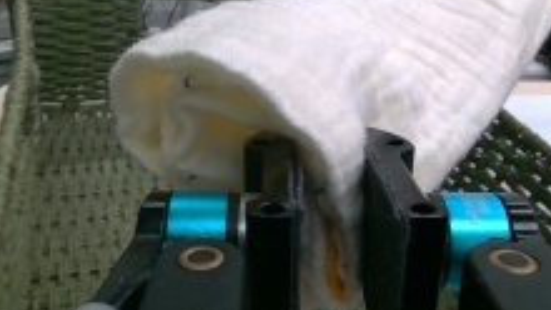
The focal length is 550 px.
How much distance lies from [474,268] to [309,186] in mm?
36

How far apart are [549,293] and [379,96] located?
0.244 feet

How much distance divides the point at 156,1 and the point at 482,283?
16.99 inches

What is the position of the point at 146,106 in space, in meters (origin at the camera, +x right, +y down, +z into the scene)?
(-0.027, -0.010, 0.113)

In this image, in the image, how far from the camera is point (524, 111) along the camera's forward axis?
0.60 metres

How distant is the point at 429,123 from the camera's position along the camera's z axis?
145mm

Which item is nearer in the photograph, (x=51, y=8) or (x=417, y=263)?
(x=417, y=263)

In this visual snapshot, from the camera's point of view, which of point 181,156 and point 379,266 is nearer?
point 379,266

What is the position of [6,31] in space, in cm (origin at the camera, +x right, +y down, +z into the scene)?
(-105.3, -48.5, 210.2)

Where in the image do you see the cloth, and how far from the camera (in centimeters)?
(336, 223), 9.7 centimeters

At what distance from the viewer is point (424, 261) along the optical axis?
76 millimetres

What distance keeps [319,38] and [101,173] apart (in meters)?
0.30

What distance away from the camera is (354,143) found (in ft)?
0.34

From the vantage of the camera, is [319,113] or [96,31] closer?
[319,113]

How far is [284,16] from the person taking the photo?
0.411 feet

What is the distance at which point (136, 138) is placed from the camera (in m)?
0.12

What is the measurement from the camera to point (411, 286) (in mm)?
77

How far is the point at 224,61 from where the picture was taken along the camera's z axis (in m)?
0.10
